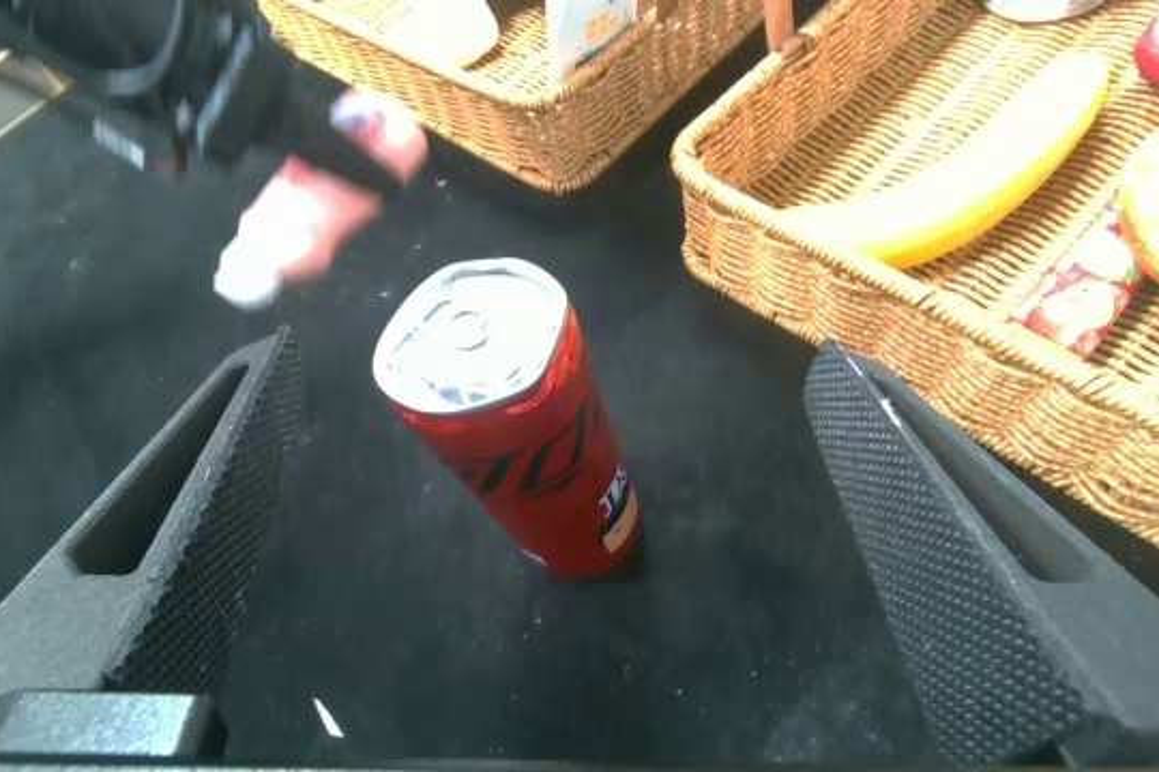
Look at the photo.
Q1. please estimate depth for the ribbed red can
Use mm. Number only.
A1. 190

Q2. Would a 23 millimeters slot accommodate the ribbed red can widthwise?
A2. nope

